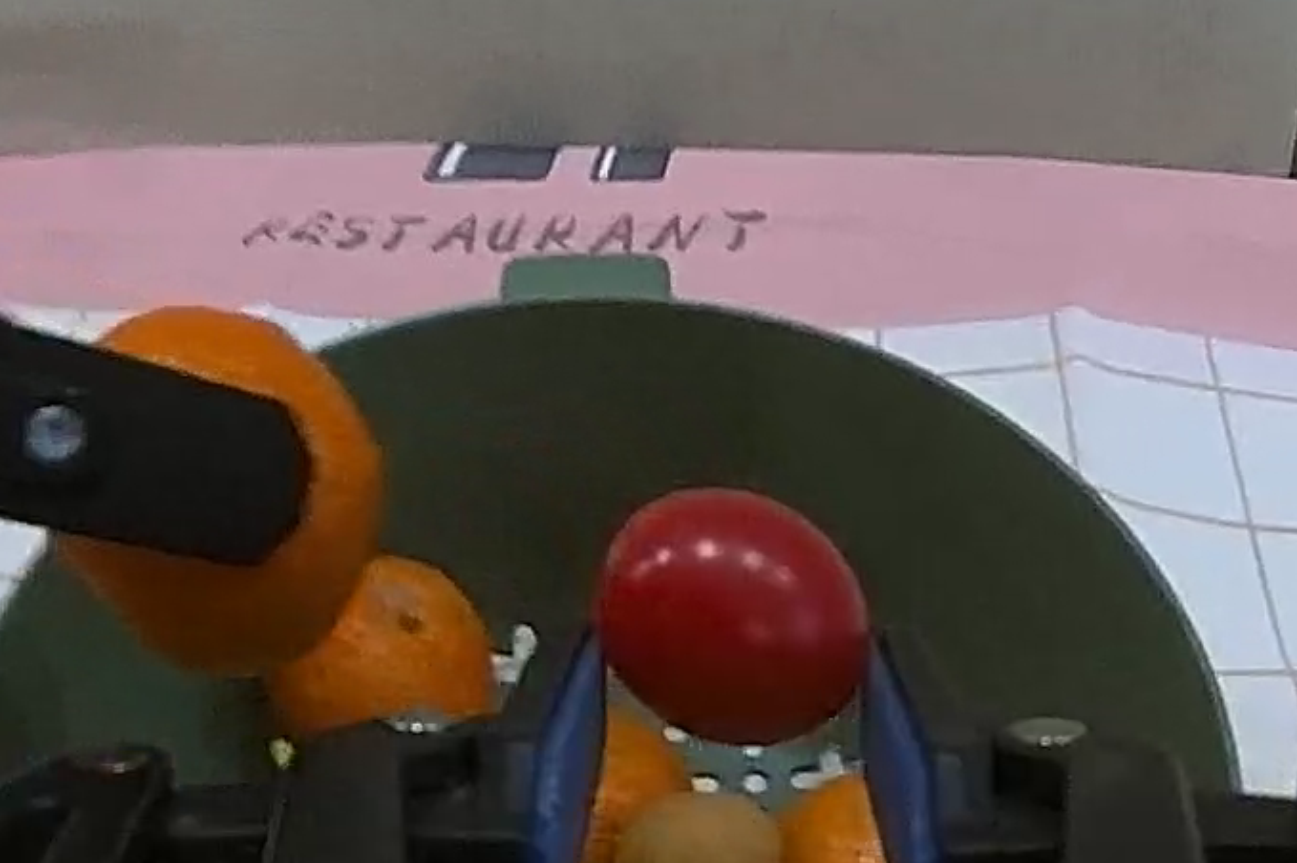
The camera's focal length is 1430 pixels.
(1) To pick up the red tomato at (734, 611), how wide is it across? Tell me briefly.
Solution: 3 centimeters, roughly.
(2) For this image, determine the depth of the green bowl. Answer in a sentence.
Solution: I'd estimate 28 centimeters.
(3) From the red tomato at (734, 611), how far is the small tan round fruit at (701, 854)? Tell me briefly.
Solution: 10 centimeters
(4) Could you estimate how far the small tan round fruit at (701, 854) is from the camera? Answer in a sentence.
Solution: It's roughly 22 centimeters from the lens.
